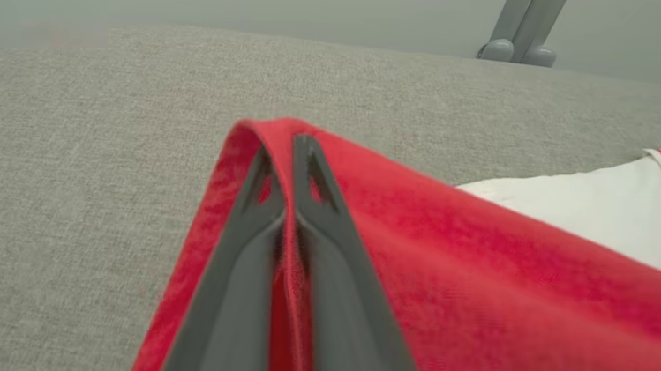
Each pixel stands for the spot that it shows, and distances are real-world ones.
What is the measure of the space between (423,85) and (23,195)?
0.795ft

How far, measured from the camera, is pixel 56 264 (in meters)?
0.169

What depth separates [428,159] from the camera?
0.236 m

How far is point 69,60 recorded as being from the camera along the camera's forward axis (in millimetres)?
269

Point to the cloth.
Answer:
[506, 316]

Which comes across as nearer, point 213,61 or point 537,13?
point 213,61

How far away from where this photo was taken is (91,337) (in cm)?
15.4

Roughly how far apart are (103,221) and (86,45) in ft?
0.568

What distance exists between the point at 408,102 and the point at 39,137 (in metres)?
0.216

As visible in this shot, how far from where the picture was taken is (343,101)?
10.36 inches

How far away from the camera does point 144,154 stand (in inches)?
8.37

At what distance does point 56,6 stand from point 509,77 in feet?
1.971

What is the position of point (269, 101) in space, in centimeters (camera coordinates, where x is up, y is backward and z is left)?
(5.1, -25.3, 3.6)

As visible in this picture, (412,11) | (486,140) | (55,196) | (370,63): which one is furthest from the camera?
(412,11)

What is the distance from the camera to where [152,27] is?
1.045ft

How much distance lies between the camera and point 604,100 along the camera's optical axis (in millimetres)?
305

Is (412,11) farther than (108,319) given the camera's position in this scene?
Yes

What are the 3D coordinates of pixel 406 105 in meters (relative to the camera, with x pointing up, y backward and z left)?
(0.050, -0.269, -0.047)
